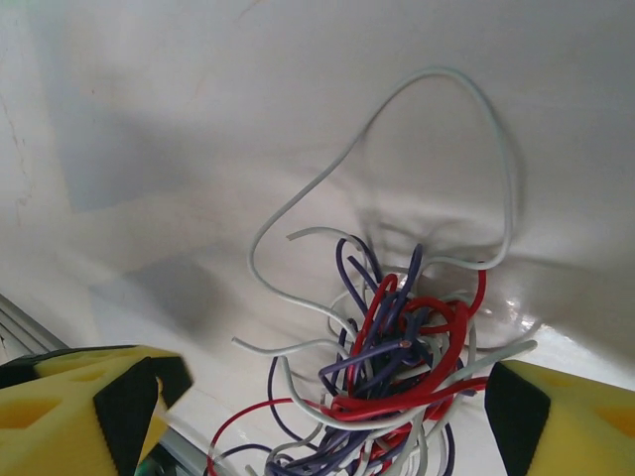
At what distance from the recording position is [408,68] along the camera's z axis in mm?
107

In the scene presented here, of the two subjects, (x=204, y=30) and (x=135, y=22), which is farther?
(x=135, y=22)

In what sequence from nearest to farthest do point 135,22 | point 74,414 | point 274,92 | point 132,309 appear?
1. point 74,414
2. point 274,92
3. point 135,22
4. point 132,309

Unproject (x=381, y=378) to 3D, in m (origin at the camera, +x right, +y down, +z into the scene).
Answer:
(0.018, 0.038, 0.106)

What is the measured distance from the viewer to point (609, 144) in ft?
0.281

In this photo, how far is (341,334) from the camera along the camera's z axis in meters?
0.149

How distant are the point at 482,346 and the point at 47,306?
40.8 centimetres

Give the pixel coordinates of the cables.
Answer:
(398, 382)

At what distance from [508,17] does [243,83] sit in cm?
9.0

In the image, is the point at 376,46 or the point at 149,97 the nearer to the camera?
the point at 376,46

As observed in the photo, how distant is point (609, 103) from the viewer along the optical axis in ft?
0.274

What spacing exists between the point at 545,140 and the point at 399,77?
1.64 inches

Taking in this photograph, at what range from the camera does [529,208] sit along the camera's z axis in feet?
0.326

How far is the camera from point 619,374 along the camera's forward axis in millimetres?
98

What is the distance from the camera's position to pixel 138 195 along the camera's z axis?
0.698 ft

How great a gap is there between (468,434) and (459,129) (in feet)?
0.327

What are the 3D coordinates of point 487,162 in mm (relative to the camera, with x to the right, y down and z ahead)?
(45, -20, 102)

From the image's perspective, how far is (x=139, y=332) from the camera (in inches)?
10.38
